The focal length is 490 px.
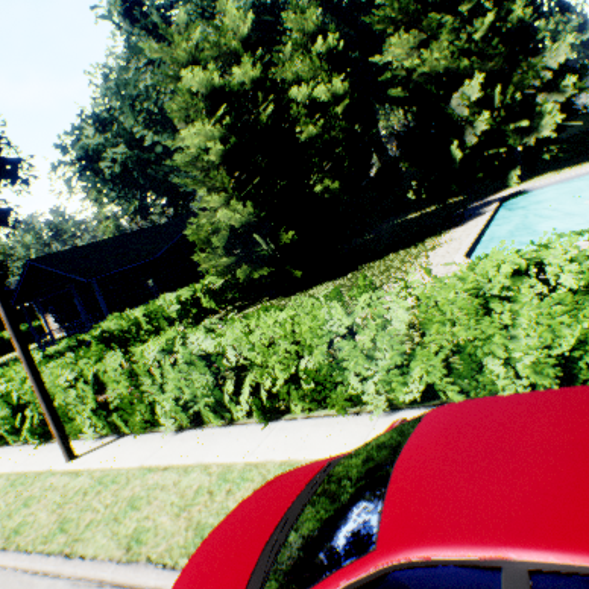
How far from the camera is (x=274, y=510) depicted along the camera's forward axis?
146 inches

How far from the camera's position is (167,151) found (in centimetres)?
4290

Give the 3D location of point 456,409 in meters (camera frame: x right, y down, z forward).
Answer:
(1.05, 0.74, 3.17)

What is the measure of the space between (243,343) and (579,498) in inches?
243

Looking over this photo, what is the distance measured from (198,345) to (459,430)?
20.5 ft

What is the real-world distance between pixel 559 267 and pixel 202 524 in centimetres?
515

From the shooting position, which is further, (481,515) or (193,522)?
(193,522)

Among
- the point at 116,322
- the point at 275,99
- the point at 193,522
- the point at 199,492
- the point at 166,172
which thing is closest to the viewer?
the point at 193,522

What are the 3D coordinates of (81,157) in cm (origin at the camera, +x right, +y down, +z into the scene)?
(-1862, -1203, 4210)

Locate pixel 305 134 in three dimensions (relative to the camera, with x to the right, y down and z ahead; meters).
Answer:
(0.63, -9.16, 27.49)

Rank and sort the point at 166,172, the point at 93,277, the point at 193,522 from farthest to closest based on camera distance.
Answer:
the point at 166,172 > the point at 93,277 > the point at 193,522

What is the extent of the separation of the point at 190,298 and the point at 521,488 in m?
18.8

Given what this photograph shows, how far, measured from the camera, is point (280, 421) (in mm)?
7953

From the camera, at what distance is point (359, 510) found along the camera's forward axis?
9.07 feet

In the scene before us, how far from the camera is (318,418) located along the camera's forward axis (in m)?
7.56

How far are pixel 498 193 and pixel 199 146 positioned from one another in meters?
22.3

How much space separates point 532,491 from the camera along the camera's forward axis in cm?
221

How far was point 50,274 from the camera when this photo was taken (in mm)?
28799

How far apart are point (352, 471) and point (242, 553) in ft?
3.14

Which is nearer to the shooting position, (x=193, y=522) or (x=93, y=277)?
(x=193, y=522)

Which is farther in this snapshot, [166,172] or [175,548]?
[166,172]

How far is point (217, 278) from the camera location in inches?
794

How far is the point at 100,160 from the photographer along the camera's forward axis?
4086 centimetres
